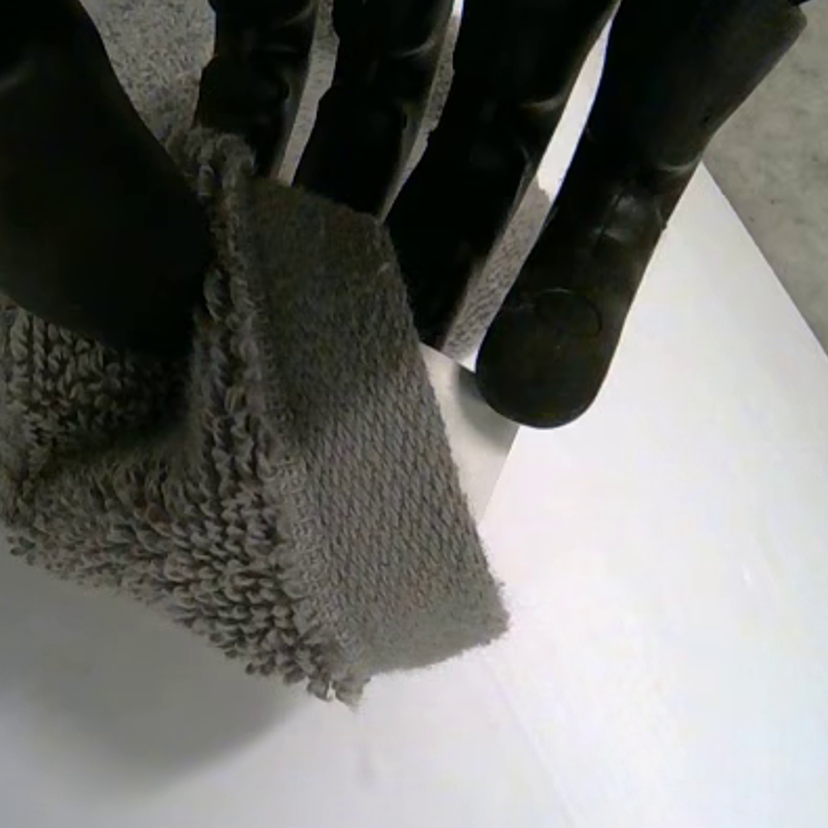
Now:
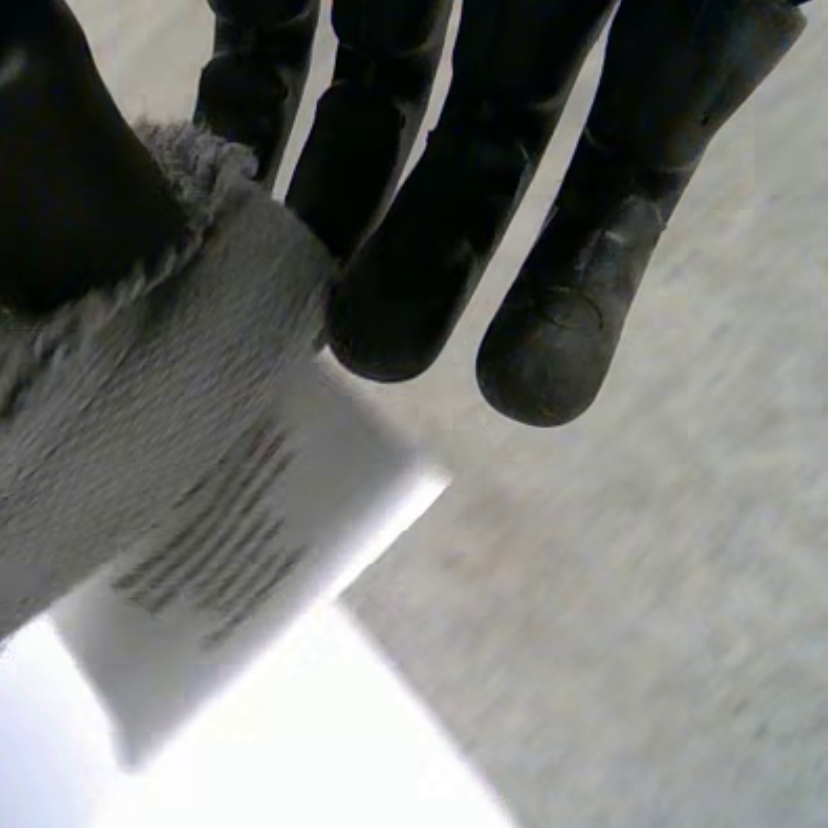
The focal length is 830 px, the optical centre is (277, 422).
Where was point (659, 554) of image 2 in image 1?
out of view
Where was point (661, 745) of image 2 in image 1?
out of view
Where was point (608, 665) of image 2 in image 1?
out of view
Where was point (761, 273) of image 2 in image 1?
out of view
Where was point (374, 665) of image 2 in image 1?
out of view
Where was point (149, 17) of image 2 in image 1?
out of view
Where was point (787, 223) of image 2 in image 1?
out of view
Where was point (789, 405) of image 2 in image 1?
out of view
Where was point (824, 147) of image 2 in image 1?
out of view
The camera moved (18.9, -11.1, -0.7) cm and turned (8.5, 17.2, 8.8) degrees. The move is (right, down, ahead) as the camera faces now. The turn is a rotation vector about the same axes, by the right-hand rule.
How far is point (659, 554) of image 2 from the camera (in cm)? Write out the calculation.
Match in image 1: out of view, so can't triangulate
Estimated depth ~ 60.5 cm
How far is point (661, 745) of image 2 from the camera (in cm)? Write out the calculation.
Match in image 1: out of view, so can't triangulate
Estimated depth ~ 62.9 cm
